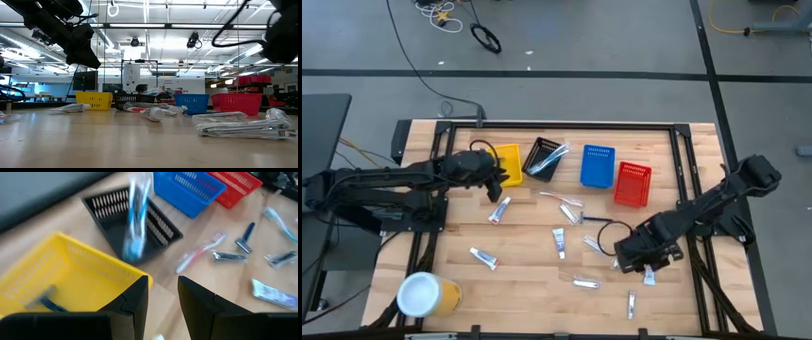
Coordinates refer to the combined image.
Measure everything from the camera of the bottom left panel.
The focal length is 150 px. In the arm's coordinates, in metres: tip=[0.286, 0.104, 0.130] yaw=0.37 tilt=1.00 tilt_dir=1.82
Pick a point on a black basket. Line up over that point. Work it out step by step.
Black basket: pixel (112, 234)
Spot straight below the gripper: (140, 325)
Offset right in the image ≈ -0.063 m
Offset up in the image ≈ 0.158 m
Image right, in the arm's axes = (cos(yaw), sin(yaw)) = (cos(0.37), sin(0.37)) = (0.932, 0.362)
Image up, in the arm's axes = (-sin(yaw), cos(yaw)) = (-0.362, 0.932)
Move = offset right × image right + offset up × image up = -0.063 × (0.932, 0.362) + 0.158 × (-0.362, 0.932) = (-0.116, 0.124) m
New position = tip + move = (0.286, 0.104) + (-0.116, 0.124) = (0.170, 0.228) m
Distance to move = √((-0.116)² + 0.124²) = 0.170 m
Already lined up (within 0.02 m)? 0.170 ≥ 0.02, so no
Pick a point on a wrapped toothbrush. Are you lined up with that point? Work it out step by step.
Wrapped toothbrush: pixel (137, 214)
Spot straight below the gripper: (140, 325)
Offset right in the image ≈ -0.021 m
Offset up in the image ≈ 0.171 m
Image right, in the arm's axes = (cos(yaw), sin(yaw)) = (cos(0.37), sin(0.37)) = (0.932, 0.362)
Image up, in the arm's axes = (-sin(yaw), cos(yaw)) = (-0.362, 0.932)
Move = offset right × image right + offset up × image up = -0.021 × (0.932, 0.362) + 0.171 × (-0.362, 0.932) = (-0.081, 0.152) m
New position = tip + move = (0.286, 0.104) + (-0.081, 0.152) = (0.205, 0.256) m
Distance to move = √((-0.081)² + 0.152²) = 0.172 m
Lined up (within 0.02 m)? 0.172 ≥ 0.02, so no
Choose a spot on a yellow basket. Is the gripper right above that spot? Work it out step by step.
Yellow basket: pixel (56, 274)
Spot straight below the gripper: (140, 325)
Offset right in the image ≈ -0.133 m
Offset up in the image ≈ 0.063 m
Image right, in the arm's axes = (cos(yaw), sin(yaw)) = (cos(0.37), sin(0.37)) = (0.932, 0.362)
Image up, in the arm's axes = (-sin(yaw), cos(yaw)) = (-0.362, 0.932)
Move = offset right × image right + offset up × image up = -0.133 × (0.932, 0.362) + 0.063 × (-0.362, 0.932) = (-0.147, 0.011) m
New position = tip + move = (0.286, 0.104) + (-0.147, 0.011) = (0.139, 0.115) m
Distance to move = √((-0.147)² + 0.011²) = 0.147 m
Lined up (within 0.02 m)? 0.147 ≥ 0.02, so no
